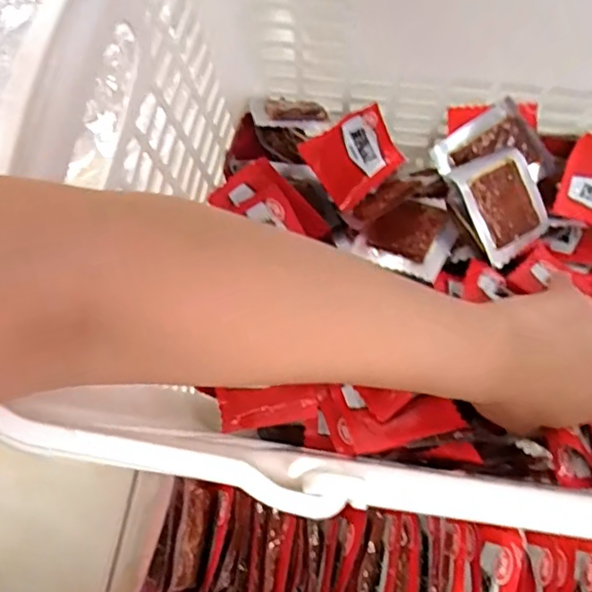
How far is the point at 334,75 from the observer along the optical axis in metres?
0.416

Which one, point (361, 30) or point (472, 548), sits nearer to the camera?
point (472, 548)

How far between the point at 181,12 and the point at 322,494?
28.4 cm

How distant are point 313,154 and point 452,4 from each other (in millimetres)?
122

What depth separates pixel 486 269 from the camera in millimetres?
386

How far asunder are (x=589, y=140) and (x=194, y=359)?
0.335 meters

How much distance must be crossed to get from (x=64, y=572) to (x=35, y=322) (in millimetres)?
322

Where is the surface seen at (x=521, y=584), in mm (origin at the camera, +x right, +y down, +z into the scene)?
(113, 144, 299)

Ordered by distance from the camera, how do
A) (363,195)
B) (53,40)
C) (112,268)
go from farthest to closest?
(363,195)
(53,40)
(112,268)

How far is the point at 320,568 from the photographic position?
314 millimetres

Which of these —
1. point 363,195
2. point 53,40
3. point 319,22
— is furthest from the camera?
point 363,195

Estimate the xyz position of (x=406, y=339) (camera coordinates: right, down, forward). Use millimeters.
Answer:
(46, 18, 250)

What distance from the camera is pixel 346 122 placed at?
1.263 ft

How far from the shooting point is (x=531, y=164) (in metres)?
0.409

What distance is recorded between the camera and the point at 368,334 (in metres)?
0.238

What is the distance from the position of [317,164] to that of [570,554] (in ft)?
0.894

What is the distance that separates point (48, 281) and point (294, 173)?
0.285 meters

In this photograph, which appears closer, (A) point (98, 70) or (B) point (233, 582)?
(A) point (98, 70)

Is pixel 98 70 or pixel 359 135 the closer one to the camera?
pixel 98 70

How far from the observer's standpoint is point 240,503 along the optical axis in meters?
0.320

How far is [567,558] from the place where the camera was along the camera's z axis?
0.299m

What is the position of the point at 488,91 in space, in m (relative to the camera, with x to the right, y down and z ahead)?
(0.132, -0.140, 0.408)

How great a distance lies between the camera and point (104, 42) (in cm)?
27.5
